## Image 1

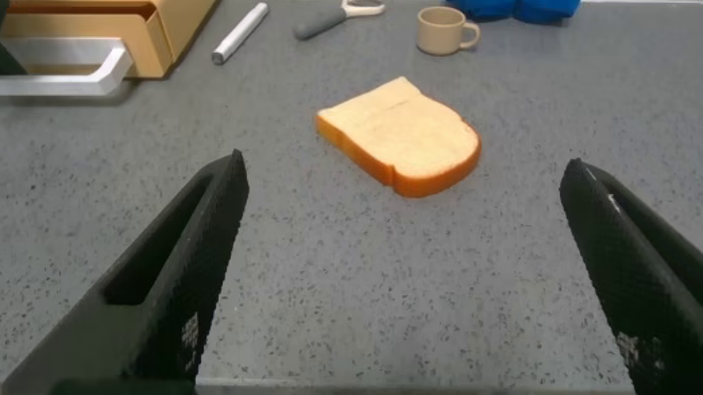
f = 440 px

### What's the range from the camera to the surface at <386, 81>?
47.5 cm

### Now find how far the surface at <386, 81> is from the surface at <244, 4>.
28.7 cm

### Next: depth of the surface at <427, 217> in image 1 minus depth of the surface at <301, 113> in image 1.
-10.1 cm

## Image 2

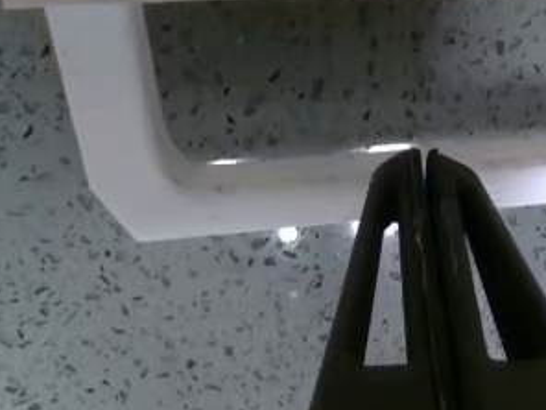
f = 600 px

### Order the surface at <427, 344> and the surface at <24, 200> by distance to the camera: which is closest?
the surface at <427, 344>

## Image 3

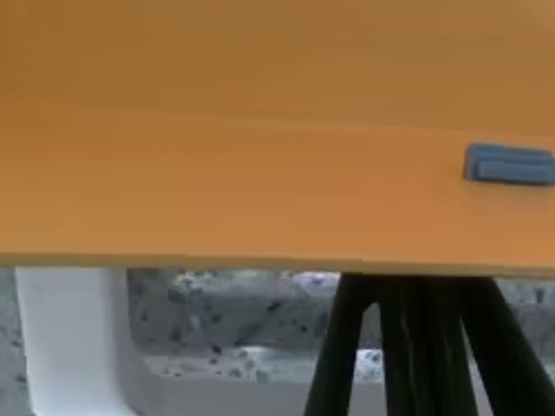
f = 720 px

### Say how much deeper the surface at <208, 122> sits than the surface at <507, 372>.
4.9 cm

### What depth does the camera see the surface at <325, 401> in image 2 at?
7.9 cm

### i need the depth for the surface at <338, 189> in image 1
36.1 cm

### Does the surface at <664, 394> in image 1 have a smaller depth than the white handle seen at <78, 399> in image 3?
yep

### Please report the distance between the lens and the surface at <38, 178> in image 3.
10.2 cm

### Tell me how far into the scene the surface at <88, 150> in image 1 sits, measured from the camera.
40.8 cm

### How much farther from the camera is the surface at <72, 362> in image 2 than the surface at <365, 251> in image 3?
10.4 cm

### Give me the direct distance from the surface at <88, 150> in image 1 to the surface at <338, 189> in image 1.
23.7 cm

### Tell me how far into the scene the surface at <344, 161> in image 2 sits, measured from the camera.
15.3 cm

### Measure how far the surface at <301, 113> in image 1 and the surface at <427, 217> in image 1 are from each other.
17.7 cm

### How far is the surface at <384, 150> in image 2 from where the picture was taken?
16.3 cm

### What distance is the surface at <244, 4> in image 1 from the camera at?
62.8 cm

